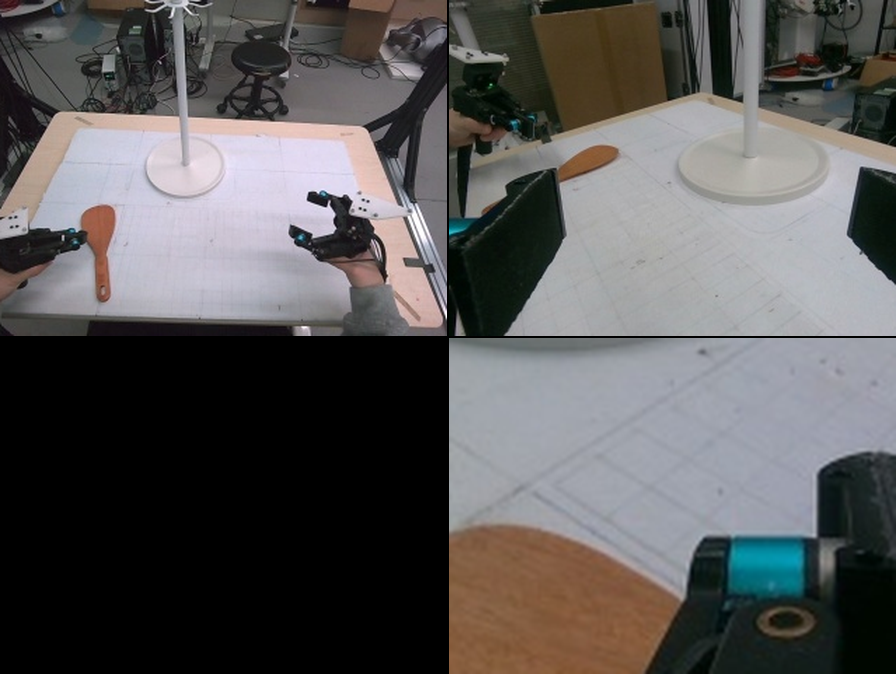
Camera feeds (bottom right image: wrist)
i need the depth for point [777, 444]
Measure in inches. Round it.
10 in.
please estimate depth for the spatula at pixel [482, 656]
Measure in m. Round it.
0.18 m.
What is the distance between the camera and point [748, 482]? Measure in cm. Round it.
24 cm.
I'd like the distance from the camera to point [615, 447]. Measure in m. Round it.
0.25 m.
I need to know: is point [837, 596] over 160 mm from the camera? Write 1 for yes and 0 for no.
0
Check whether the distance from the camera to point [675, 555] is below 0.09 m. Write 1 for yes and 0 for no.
0
